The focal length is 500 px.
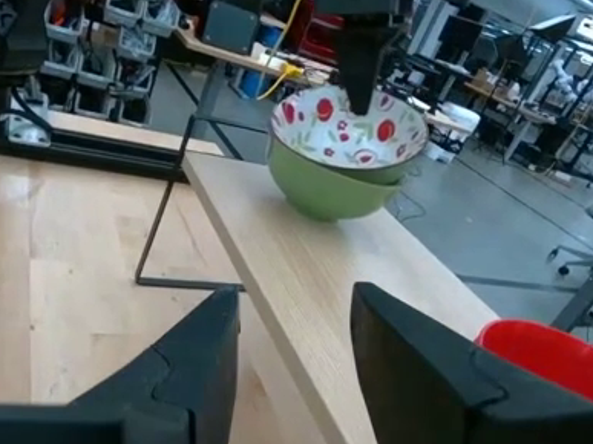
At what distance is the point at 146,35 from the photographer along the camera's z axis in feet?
6.82

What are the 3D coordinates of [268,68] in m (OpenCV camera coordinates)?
(-0.134, -0.716, 2.284)

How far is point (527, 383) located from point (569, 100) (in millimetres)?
5820

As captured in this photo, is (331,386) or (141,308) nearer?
(331,386)

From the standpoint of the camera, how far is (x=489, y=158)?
534.9 centimetres

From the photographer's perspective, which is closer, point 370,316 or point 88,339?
point 370,316

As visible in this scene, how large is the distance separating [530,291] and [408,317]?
324.5cm

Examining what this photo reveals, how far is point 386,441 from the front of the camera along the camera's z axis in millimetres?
87

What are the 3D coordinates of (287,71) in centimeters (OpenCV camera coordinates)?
(-5.0, -70.9, 231.7)

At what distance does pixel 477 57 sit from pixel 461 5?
5087mm

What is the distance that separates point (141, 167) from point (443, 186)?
3.81 metres

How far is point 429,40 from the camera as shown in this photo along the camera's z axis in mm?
4840

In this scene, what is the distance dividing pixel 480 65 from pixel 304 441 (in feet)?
17.33

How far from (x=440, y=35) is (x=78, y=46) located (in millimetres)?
3797

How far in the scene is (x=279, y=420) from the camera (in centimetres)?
40.3

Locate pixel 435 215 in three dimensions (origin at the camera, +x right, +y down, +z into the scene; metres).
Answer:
(0.942, -0.048, 3.505)

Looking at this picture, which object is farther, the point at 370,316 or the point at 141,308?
the point at 141,308

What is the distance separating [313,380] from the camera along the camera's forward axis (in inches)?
9.46

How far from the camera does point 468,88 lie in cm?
515.6

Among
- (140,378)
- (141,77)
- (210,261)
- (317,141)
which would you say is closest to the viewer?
(140,378)

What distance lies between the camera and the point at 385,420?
87 millimetres

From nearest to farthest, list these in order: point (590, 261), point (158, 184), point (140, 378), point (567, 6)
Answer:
point (140, 378)
point (158, 184)
point (590, 261)
point (567, 6)

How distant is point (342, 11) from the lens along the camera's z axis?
34.1cm
